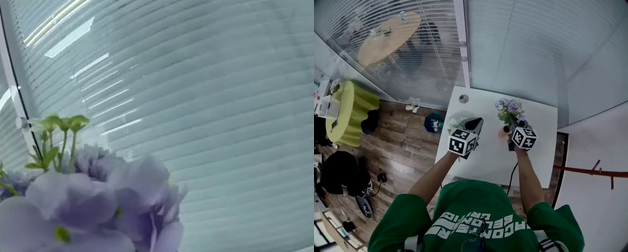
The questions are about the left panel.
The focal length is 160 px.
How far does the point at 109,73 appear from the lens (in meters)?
0.305

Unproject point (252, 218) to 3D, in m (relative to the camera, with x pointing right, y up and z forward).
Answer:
(0.188, -0.154, 0.261)

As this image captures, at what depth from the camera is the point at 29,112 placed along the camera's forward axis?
1.109 ft

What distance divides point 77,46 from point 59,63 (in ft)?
0.184

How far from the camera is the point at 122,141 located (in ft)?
0.995

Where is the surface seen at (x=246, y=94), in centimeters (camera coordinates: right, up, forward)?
(14.5, 5.4, 26.8)

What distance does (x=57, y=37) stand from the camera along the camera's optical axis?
0.325 meters

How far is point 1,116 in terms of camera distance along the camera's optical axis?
36.1 centimetres

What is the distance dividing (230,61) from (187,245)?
34.8cm

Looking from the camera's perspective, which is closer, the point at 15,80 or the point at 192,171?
the point at 192,171

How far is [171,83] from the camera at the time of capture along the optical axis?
0.942 feet

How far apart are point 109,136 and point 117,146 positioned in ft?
0.089

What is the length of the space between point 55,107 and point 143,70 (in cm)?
21.3

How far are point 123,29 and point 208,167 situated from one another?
0.960 feet

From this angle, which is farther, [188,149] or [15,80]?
[15,80]

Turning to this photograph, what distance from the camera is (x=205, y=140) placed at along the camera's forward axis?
27.8 cm

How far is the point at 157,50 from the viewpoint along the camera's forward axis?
290 mm

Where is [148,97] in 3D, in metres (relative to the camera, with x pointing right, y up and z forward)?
(-0.014, 0.049, 0.294)

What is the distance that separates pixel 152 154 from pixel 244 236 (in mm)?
243

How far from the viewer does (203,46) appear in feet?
0.912

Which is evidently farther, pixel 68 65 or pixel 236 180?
pixel 68 65
